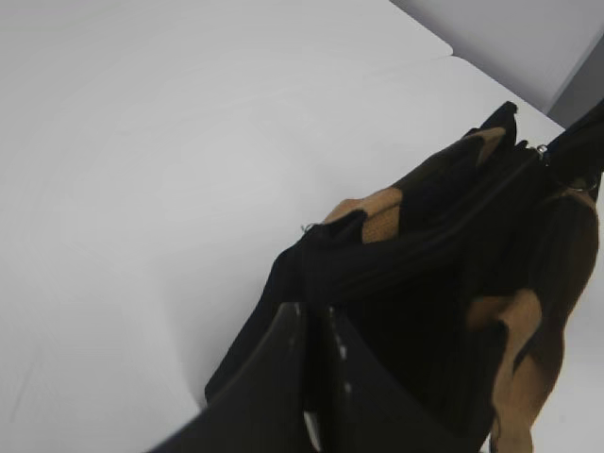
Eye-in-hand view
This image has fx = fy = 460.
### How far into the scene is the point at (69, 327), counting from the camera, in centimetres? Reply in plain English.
The z-distance from the camera to the point at (69, 327) is 29.7 cm.

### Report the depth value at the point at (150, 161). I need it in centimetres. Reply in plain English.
The z-distance from the camera to the point at (150, 161) is 40.9 cm.

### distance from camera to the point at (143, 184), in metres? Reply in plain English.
The point at (143, 184) appears at a camera distance of 0.390 m.

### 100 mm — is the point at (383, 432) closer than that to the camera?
yes

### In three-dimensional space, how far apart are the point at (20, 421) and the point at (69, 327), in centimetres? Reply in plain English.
The 3D distance between the point at (20, 421) and the point at (69, 327) comes to 5.8 cm.

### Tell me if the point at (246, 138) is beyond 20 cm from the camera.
yes

